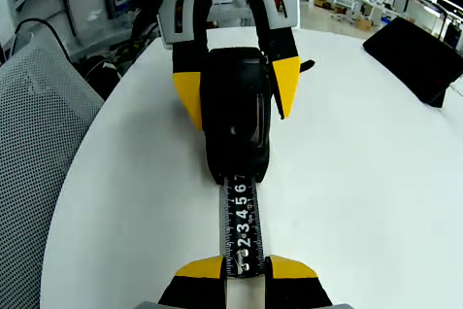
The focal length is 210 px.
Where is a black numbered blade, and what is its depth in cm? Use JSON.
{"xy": [243, 233], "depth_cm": 12.5}
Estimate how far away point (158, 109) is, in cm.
22.5
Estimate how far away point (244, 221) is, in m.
0.13
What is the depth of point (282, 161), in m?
0.18
